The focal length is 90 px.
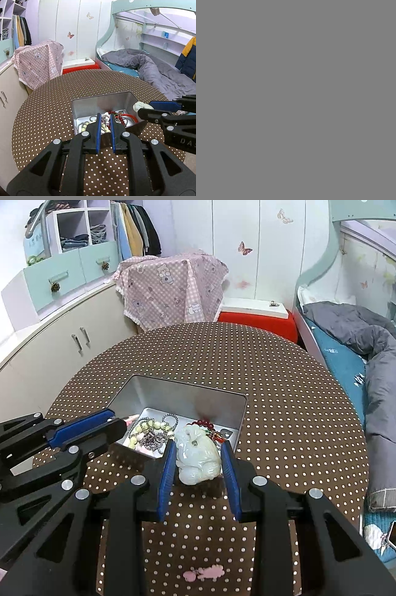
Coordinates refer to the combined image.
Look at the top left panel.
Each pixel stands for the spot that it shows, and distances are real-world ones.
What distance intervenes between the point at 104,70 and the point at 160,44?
1.697m

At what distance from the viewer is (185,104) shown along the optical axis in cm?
9.5

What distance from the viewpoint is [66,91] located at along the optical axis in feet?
1.063

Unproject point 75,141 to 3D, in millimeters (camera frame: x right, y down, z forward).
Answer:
(-19, 36, 70)

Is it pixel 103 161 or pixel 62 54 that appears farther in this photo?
pixel 62 54

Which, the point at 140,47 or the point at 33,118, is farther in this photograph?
the point at 140,47

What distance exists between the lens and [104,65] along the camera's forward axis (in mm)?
1404

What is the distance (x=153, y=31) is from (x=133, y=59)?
44.49 inches

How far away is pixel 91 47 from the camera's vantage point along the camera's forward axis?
1586 millimetres

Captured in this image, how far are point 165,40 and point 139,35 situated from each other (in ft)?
2.310

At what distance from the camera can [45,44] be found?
78.1 cm

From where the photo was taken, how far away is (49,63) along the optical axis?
84.0 cm

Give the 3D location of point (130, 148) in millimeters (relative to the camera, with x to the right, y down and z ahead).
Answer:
(24, 39, 61)

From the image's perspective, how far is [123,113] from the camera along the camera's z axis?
23.4 centimetres

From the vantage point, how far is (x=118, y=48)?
5.724 ft

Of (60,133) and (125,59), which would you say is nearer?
(60,133)

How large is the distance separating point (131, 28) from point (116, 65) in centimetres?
111.2
